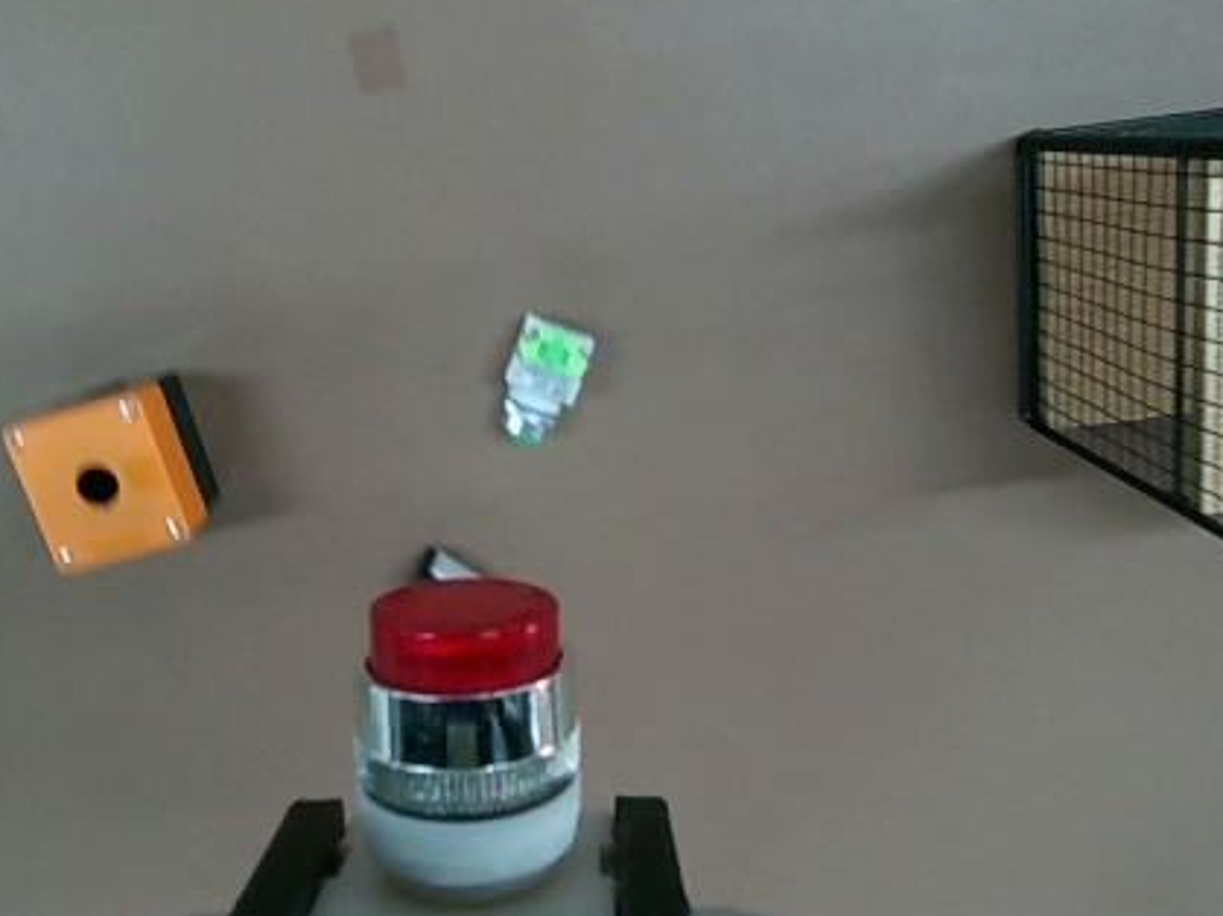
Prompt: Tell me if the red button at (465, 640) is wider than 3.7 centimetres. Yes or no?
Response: No.

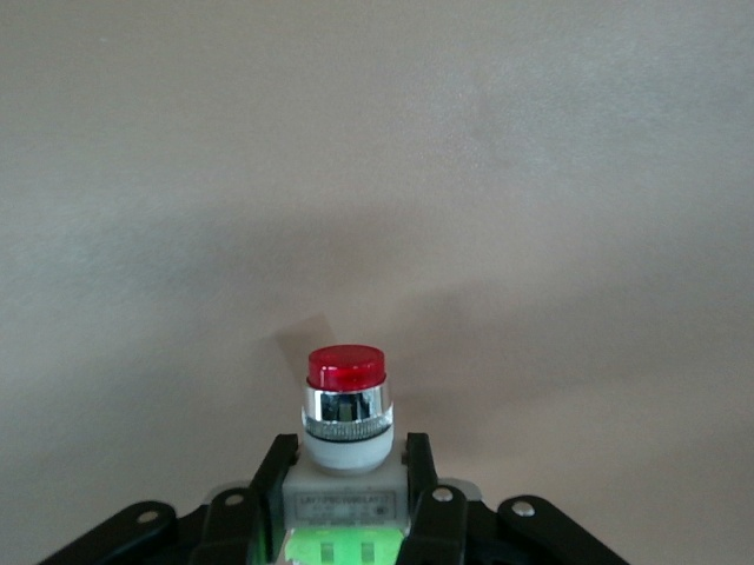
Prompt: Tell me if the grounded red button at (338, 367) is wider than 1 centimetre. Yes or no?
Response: Yes.

